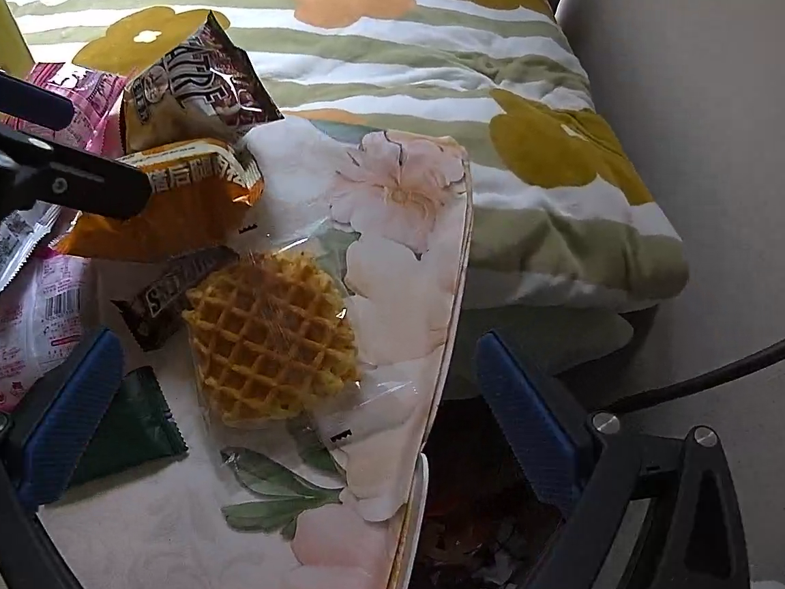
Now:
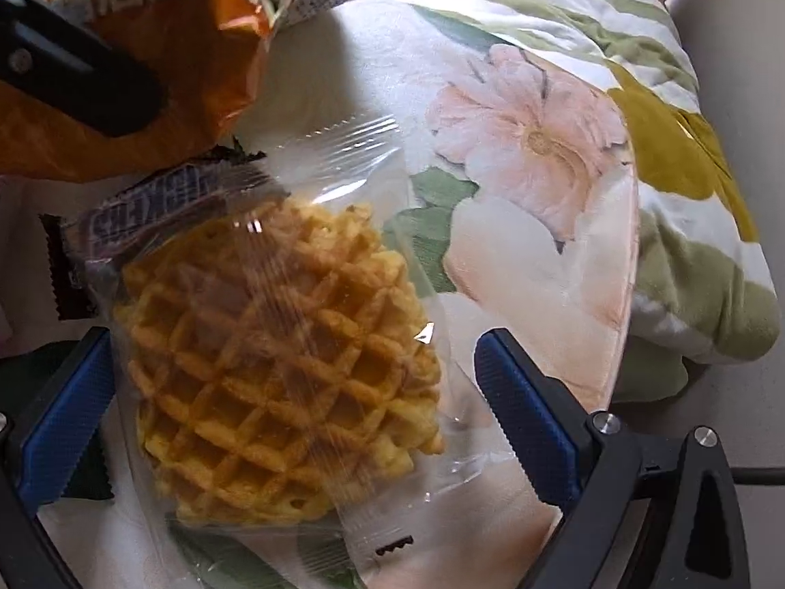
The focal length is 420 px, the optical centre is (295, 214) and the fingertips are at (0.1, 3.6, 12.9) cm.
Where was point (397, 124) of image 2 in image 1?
[307, 206]
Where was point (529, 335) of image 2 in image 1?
[403, 310]
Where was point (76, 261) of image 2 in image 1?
[144, 317]
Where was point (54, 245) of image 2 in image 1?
[126, 314]
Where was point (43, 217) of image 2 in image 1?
[113, 301]
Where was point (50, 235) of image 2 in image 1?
[122, 309]
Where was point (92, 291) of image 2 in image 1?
[158, 330]
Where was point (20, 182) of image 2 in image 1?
[89, 281]
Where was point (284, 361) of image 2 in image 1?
[272, 330]
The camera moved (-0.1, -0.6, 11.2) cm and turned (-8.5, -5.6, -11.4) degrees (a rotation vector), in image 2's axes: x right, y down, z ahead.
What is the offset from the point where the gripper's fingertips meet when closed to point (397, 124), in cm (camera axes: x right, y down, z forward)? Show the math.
Same point in image 1: (307, 206)
Lens distortion: too large to triangulate
Depth: about 15.8 cm
Right of the camera: about 4.0 cm
Down from the camera: about -3.5 cm
From the fingertips = (right, down, depth) - fingertips = (4.0, -3.5, 15.8) - (0.1, 3.6, 12.9) = (3.9, -7.1, 2.9) cm
If I closed now, would that point be between the fingertips? no
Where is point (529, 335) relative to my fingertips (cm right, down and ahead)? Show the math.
Same point in image 1: (403, 310)
Lens distortion: too large to triangulate
Depth: about 11.8 cm
Right of the camera: about 7.7 cm
Down from the camera: about 4.0 cm
From the fingertips = (right, down, depth) - fingertips = (7.7, 4.0, 11.8) - (0.1, 3.6, 12.9) = (7.6, 0.4, -1.1) cm
If I closed now, would that point be between the fingertips? no
